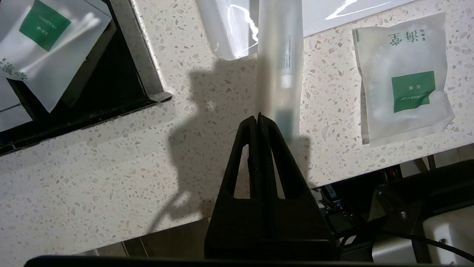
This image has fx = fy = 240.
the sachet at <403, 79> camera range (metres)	0.18
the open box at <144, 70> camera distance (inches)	7
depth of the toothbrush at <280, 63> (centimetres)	19
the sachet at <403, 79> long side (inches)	4
